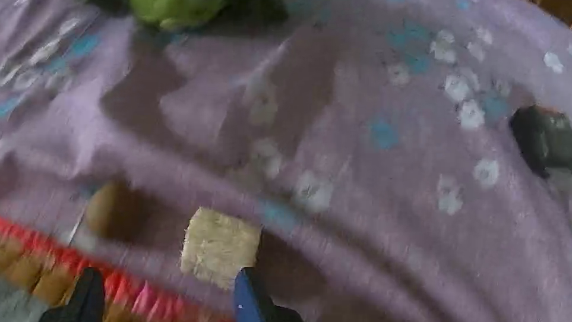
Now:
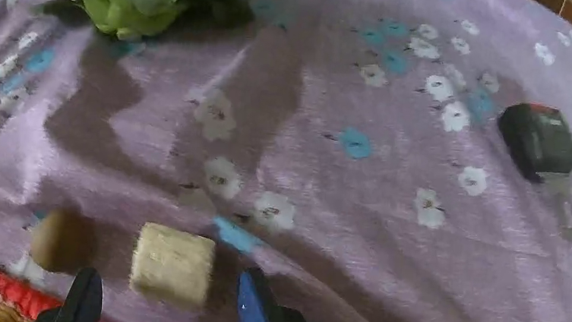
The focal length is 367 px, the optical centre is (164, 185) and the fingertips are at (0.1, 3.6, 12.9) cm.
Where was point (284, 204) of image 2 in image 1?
[322, 184]
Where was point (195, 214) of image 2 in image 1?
[241, 191]
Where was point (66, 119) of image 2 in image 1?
[119, 98]
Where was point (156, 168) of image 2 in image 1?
[206, 146]
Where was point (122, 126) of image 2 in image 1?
[172, 107]
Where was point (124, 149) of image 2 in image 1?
[174, 128]
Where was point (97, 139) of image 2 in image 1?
[149, 118]
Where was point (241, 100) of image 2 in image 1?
[283, 88]
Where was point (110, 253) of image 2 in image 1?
[161, 225]
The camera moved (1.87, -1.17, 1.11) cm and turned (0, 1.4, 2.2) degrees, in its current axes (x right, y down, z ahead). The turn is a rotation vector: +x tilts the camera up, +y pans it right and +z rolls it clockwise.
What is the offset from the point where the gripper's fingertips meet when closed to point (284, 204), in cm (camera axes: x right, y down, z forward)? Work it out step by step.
Same point in image 1: (322, 184)
Lens distortion: too large to triangulate
Estimated depth ~ 15.4 cm
Right of the camera ~ 5.3 cm
Down from the camera ~ 0.8 cm
From the fingertips = (right, down, depth) - fingertips = (5.3, 0.8, 15.4) - (0.1, 3.6, 12.9) = (5.2, -2.8, 2.5) cm
Between the fingers? no
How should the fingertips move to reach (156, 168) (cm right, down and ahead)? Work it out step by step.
Same point in image 1: (206, 146)
Lens distortion: small
Without the rotation = (206, 146) rotated by (0, -1.4, -2.2) degrees = (195, 145)
Disparity in x = 195 - 156 = 39 px
Pixels from centre = 195 - 164 = 31 px
Depth = (focal length * move right - pixels from centre * move ahead) / disparity = (367 * 1.87 - 31 * 1.11) / 39 = (686.29 - 34.41) / 39 = 651.88 / 39 = 16.7 cm
Right of the camera = (x - centre x) * depth / focal length = (156 - 164) * 16.7 / 367 = -0.4 cm
Down from the camera = (y - centre y) * depth / focal length = (168 - 185) * 16.7 / 367 = -0.8 cm
From the fingertips = (right, down, depth) - fingertips = (-0.4, -0.8, 16.7) - (0.1, 3.6, 12.9) = (-0.5, -4.4, 3.8) cm
Between the fingers? no
